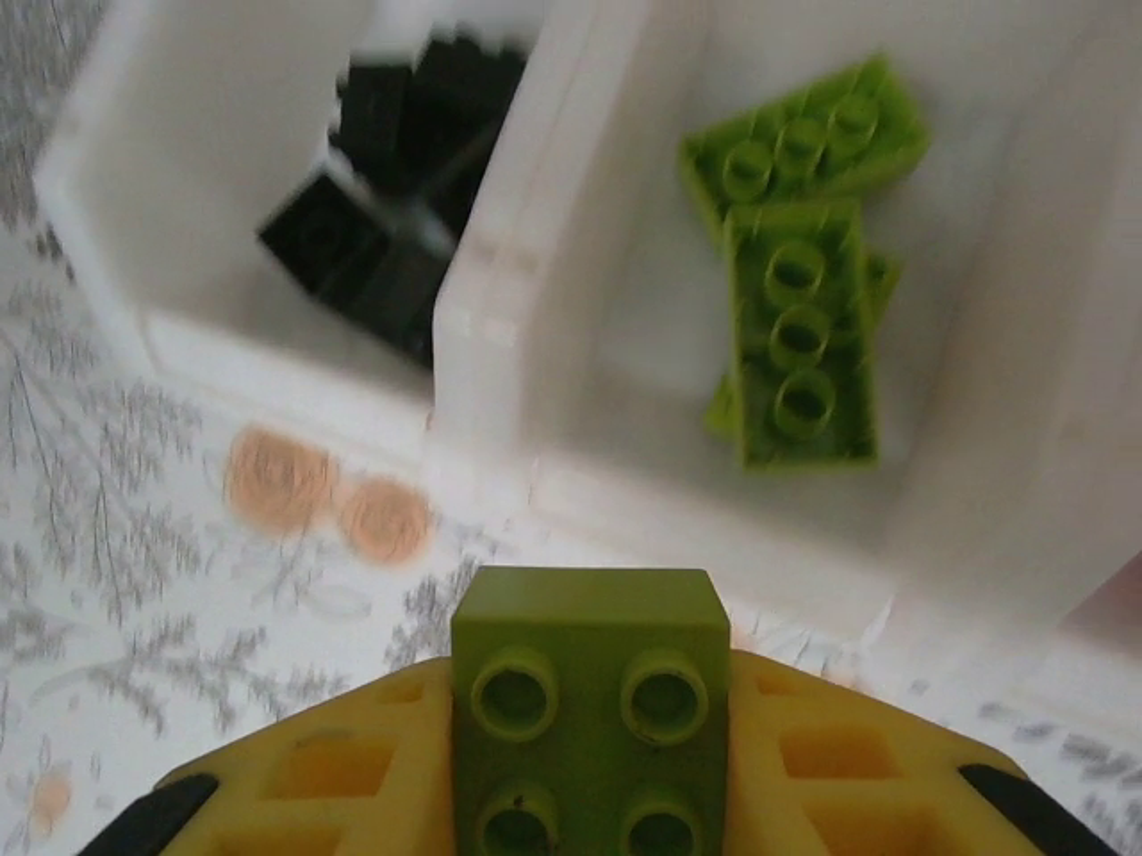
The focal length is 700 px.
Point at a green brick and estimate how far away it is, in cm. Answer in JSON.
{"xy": [803, 321], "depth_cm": 16.8}
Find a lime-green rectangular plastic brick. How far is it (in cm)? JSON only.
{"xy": [593, 669], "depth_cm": 7.5}
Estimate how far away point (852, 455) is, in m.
0.161
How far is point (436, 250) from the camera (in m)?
0.200
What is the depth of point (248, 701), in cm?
22.3
